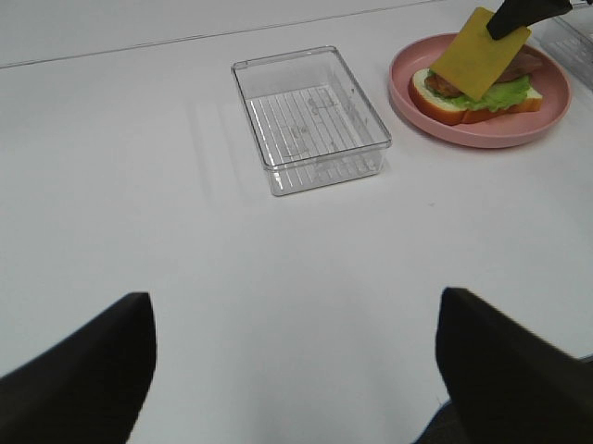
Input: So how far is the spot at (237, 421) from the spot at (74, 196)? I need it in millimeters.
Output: 290
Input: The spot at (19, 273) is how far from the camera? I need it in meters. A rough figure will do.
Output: 0.42
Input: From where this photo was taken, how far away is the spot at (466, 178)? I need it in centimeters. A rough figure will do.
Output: 49
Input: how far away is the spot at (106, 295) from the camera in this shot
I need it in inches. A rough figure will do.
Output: 16
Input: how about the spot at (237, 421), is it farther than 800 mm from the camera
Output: Nope.
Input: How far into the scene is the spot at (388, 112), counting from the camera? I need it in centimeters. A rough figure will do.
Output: 56
